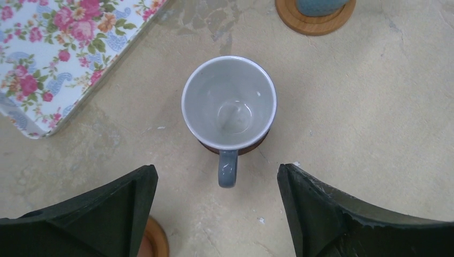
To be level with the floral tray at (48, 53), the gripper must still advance 7 in.
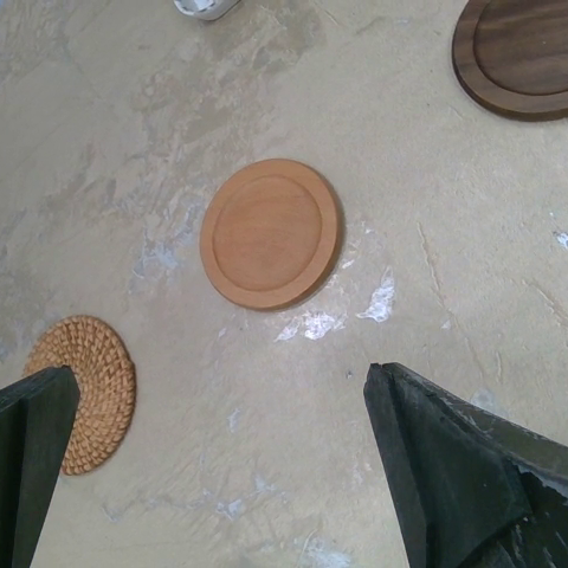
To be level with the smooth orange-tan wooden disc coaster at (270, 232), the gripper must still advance 6 in.
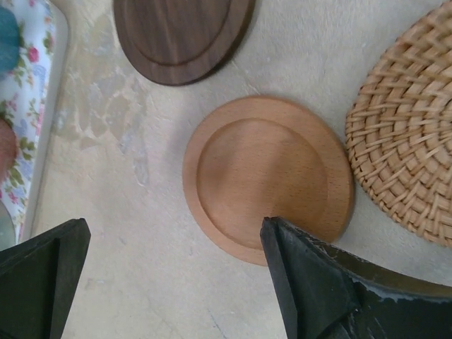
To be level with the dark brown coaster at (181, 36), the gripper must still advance 3 in.
